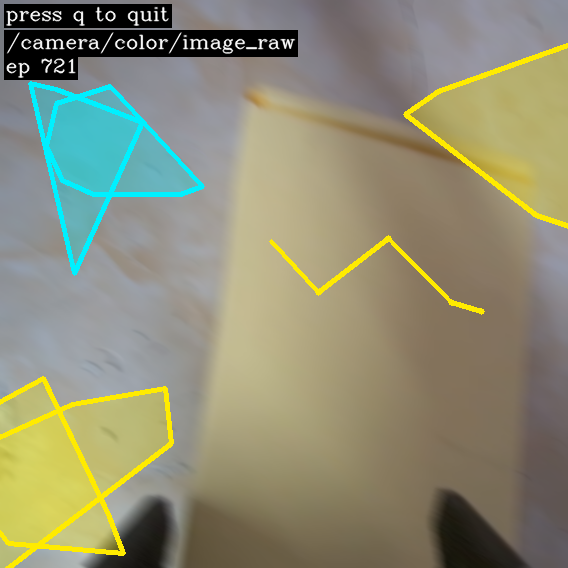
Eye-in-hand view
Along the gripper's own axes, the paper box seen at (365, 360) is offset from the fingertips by 21 mm right, 25 mm up and 31 mm forward.
